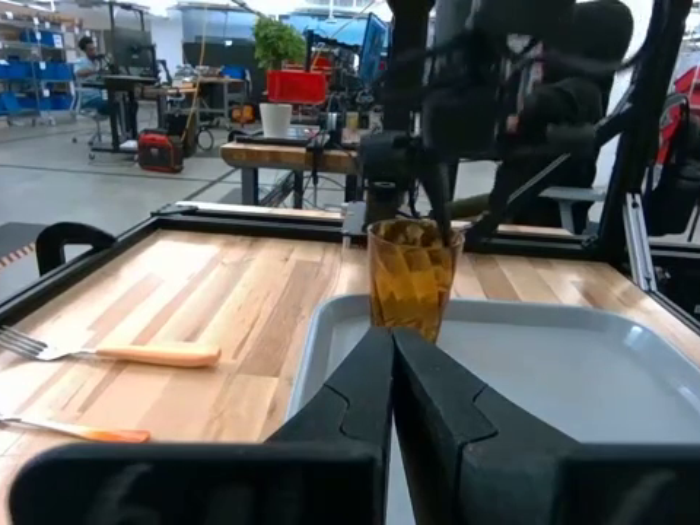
<question>Between the spot at pixel column 638, row 216 and the spot at pixel column 45, row 137, which is nearer the lens?</question>
<answer>The spot at pixel column 638, row 216.</answer>
<question>Work out how far the spot at pixel column 334, row 96 is from the spot at pixel column 172, row 69.</question>
<answer>3.85 meters.</answer>
<question>How far from the camera would you say the spot at pixel column 16, row 258 is?</question>
<answer>2.90 meters.</answer>
<question>Who's farther from the camera here, the spot at pixel column 172, row 69 or the spot at pixel column 334, row 96?</question>
<answer>The spot at pixel column 172, row 69.</answer>
